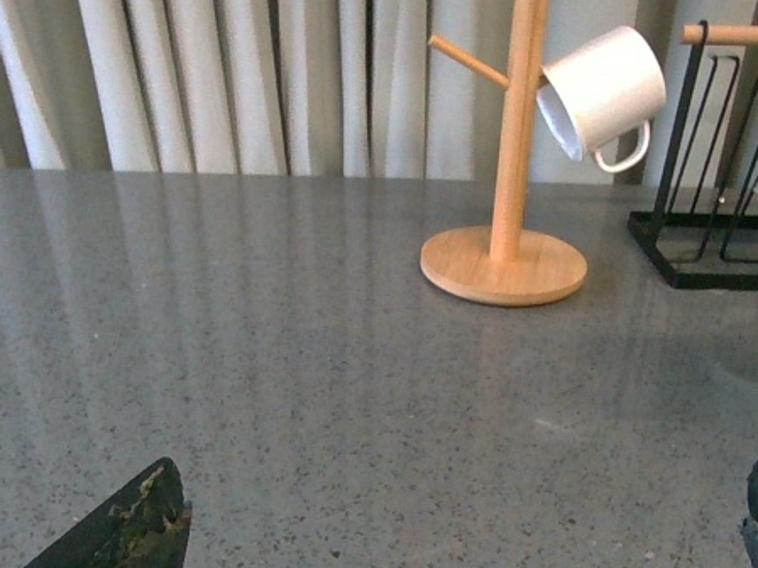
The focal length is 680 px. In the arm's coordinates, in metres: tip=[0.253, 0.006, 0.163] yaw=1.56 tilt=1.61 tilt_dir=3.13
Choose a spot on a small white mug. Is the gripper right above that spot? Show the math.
Small white mug: pixel (604, 88)
Going straight down, the gripper lands: below the picture
Gap right in the picture ~ 0.131 m
Gap up in the picture ~ 0.379 m
Picture right, in the arm's axes = (cos(yaw), sin(yaw)) = (cos(1.56), sin(1.56)) = (0.011, 1.000)
Picture up, in the arm's axes = (-sin(yaw), cos(yaw)) = (-1.000, 0.011)
Move = gap right * picture right + gap up * picture up = 0.131 * (0.011, 1.000) + 0.379 * (-1.000, 0.011) = (-0.378, 0.135) m
Target = tip + move = (0.253, 0.006) + (-0.378, 0.135) = (-0.125, 0.141) m
Distance to move = sqrt((-0.378)**2 + 0.135**2) = 0.401 m
Lined up (within 0.02 m)? 0.401 >= 0.02, so no
